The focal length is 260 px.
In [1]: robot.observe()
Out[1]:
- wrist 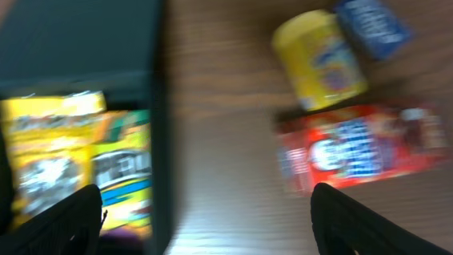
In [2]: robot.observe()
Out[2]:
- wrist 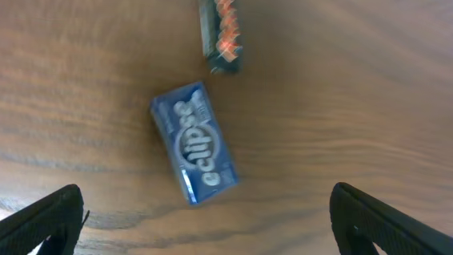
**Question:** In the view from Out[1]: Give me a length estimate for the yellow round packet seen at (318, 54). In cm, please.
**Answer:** about 9.3 cm

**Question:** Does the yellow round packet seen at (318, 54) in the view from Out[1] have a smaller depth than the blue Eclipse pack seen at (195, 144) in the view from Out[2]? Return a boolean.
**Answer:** false

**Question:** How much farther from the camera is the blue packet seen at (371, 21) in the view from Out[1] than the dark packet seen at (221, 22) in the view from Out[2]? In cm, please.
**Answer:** 7.4 cm

